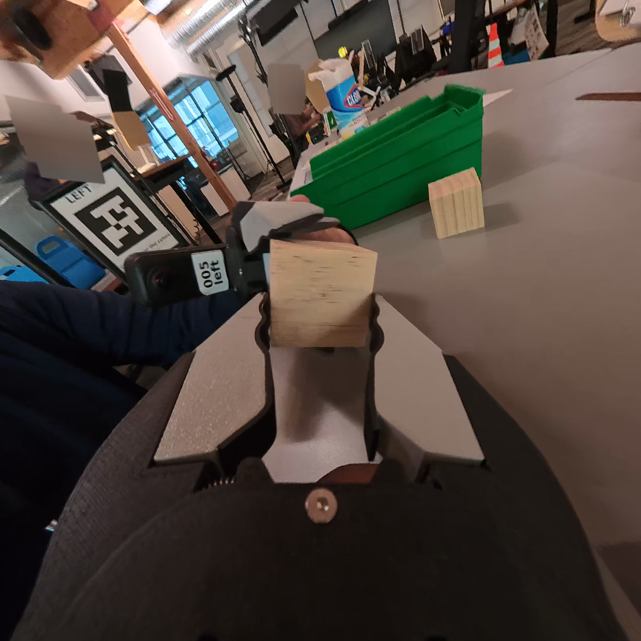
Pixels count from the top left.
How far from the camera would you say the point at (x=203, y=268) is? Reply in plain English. Roughly 24.5 centimeters from the viewpoint.
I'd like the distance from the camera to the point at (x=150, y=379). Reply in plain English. Maybe 214.0 centimeters.
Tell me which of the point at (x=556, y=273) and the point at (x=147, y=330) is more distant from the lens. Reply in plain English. The point at (x=147, y=330) is more distant.
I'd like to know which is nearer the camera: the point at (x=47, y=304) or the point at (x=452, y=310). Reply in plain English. Should be the point at (x=452, y=310).
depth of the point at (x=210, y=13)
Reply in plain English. Close to 437.5 centimeters.
